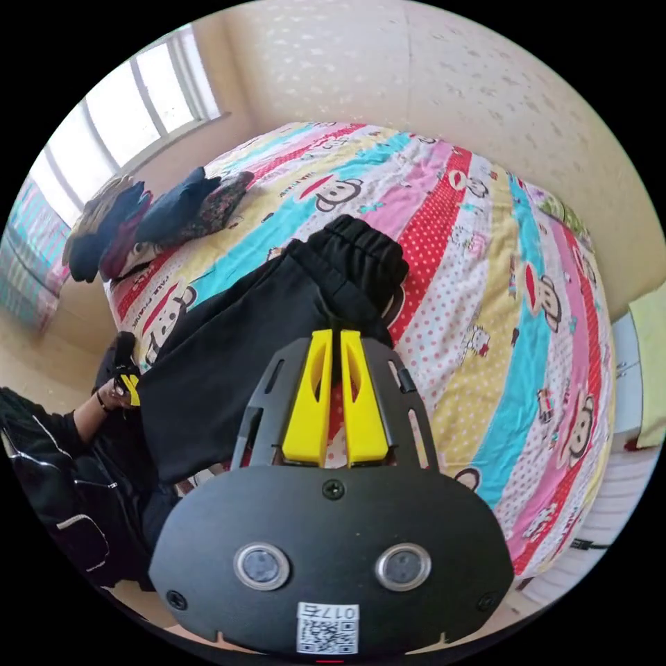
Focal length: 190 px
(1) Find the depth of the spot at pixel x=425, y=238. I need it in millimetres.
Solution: 432 millimetres, roughly.
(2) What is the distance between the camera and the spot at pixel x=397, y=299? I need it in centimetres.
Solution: I'd say 37.7 centimetres.
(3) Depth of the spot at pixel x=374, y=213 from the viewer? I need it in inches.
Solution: Roughly 19.0 inches from the viewpoint.
